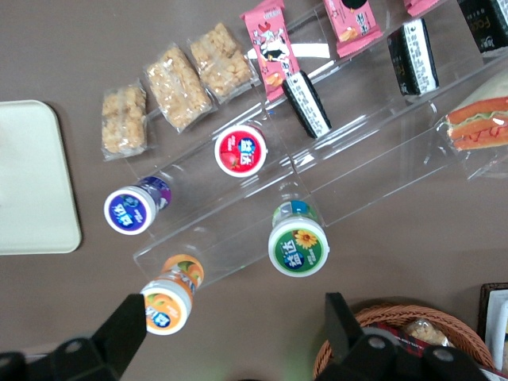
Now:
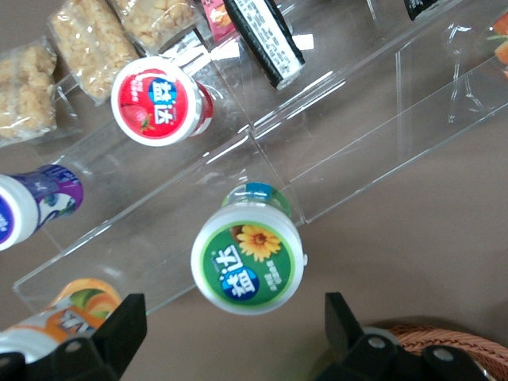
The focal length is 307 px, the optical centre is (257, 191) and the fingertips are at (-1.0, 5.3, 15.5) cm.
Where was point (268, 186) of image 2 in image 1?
[305, 203]
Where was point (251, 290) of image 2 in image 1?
[299, 264]
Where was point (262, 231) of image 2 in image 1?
[308, 233]
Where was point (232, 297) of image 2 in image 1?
[289, 267]
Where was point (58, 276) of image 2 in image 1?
[162, 252]
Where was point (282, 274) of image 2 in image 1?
[316, 256]
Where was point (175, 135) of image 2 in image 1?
[251, 171]
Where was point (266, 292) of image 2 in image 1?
[307, 265]
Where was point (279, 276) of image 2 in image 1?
[314, 257]
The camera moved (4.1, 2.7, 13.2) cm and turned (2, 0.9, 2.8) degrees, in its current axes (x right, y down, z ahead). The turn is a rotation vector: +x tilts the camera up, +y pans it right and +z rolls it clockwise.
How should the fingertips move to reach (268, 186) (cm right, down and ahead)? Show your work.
Same point in image 1: (305, 203)
Lens distortion: small
Corrected for the turn = (305, 203) rotated by (-2, -0.9, -2.8) degrees = (301, 211)
Parallax in x = 301 - 268 = 33 px
Pixels from centre = 301 - 257 = 44 px
Depth = (focal length * move right - pixels from centre * move ahead) / parallax = (307 * 4.1 - 44 * 13.2) / 33 = (1258.7 - 580.8) / 33 = 677.9 / 33 = 20.5 cm
Right of the camera = (x - centre x) * depth / focal length = (268 - 257) * 20.5 / 307 = 0.7 cm
Down from the camera = (y - centre y) * depth / focal length = (186 - 191) * 20.5 / 307 = -0.3 cm
From the fingertips = (right, down, depth) - fingertips = (0.7, -0.3, 20.5) - (-1.0, 5.3, 15.5) = (1.7, -5.6, 5.0) cm
Between the fingers? no
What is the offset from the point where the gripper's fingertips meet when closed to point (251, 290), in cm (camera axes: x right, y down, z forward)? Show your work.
Same point in image 1: (299, 264)
Lens distortion: small
Corrected for the turn = (299, 264) rotated by (-2, -0.9, -2.8) degrees = (298, 273)
Parallax in x = 298 - 251 = 47 px
Pixels from centre = 298 - 257 = 41 px
Depth = (focal length * move right - pixels from centre * move ahead) / parallax = (307 * 4.1 - 41 * 13.2) / 47 = (1258.7 - 541.2) / 47 = 717.5 / 47 = 15.3 cm
Right of the camera = (x - centre x) * depth / focal length = (251 - 257) * 15.3 / 307 = -0.3 cm
Down from the camera = (y - centre y) * depth / focal length = (290 - 191) * 15.3 / 307 = 4.9 cm
From the fingertips = (right, down, depth) - fingertips = (-0.3, 4.9, 15.3) - (-1.0, 5.3, 15.5) = (0.7, -0.4, -0.2) cm
Between the fingers? yes
